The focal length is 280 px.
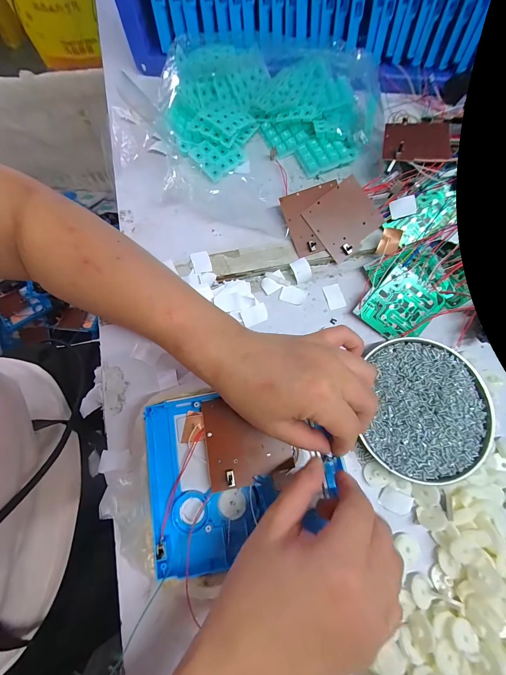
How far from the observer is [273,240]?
0.335 m

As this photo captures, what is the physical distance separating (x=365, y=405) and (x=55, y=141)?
128.0 centimetres

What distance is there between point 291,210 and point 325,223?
42 millimetres

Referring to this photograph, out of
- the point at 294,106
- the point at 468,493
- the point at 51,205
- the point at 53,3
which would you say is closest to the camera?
the point at 51,205

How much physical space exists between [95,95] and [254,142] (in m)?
0.753

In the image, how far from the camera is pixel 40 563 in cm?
26.6

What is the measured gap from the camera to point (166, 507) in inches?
9.17

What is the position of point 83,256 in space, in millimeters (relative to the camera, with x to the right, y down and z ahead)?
(-131, -63, 215)

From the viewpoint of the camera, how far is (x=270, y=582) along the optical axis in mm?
149

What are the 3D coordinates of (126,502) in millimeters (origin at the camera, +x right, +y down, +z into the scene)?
(-107, 140, 236)

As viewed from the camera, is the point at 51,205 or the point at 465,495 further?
the point at 465,495

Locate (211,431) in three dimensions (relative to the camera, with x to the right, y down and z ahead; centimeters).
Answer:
(-3.7, 8.3, 24.7)

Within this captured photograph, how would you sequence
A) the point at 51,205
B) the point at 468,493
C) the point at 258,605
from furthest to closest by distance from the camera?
the point at 468,493 → the point at 51,205 → the point at 258,605

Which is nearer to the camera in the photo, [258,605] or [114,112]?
[258,605]

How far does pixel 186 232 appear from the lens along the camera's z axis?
335mm

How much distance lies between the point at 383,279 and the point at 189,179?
0.850 ft

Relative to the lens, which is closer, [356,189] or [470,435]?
[470,435]

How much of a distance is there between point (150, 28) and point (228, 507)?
0.577 metres

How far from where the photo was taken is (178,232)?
1.100 feet

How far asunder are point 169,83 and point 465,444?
1.608ft

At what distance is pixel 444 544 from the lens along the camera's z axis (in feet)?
0.832

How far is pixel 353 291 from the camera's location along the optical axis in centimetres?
32.9

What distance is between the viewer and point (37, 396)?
30.8cm
